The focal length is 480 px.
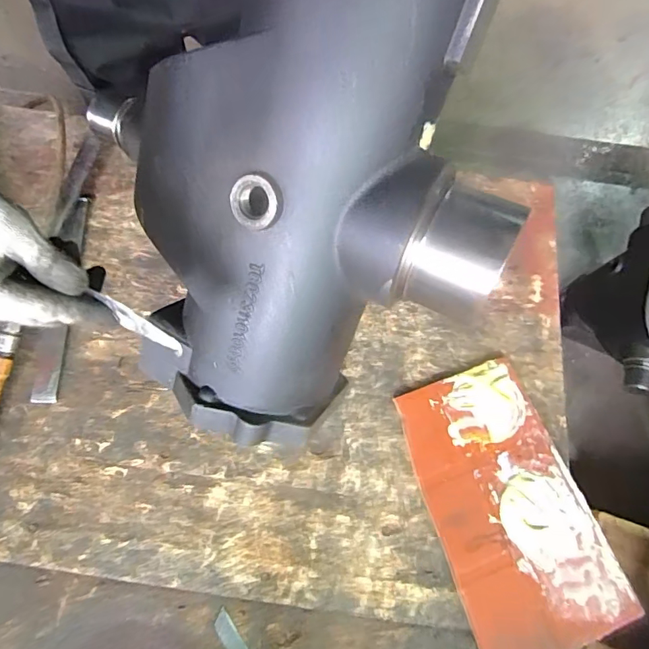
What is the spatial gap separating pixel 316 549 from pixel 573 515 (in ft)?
0.935

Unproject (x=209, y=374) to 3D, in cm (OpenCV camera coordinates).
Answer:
(-10.3, 4.4, 41.3)

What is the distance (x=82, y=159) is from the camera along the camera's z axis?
595mm

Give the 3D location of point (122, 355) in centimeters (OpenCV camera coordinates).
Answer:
(-24.6, 3.8, 55.6)

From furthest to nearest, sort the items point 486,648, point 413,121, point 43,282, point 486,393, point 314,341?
1. point 486,393
2. point 486,648
3. point 314,341
4. point 413,121
5. point 43,282

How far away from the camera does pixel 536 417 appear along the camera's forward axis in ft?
1.938

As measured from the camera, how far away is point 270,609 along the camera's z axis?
19.52 inches

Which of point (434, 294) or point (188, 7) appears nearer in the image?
point (434, 294)

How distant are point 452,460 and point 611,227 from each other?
3.353ft

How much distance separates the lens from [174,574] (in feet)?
1.619

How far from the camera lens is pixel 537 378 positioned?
62.2cm

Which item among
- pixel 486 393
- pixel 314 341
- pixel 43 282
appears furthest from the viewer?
pixel 486 393

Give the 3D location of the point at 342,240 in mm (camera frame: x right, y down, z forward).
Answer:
(12, -63, 357)

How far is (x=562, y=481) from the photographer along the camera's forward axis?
570 millimetres

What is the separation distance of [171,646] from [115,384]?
277mm

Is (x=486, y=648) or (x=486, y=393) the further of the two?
(x=486, y=393)

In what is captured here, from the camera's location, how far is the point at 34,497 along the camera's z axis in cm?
49.6

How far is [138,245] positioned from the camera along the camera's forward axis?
0.604 meters

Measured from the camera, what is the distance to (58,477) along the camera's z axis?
50.5 cm

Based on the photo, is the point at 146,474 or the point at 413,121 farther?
the point at 146,474

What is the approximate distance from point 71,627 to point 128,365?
0.892ft

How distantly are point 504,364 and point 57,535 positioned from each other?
21.68 inches

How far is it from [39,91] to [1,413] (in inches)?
43.32
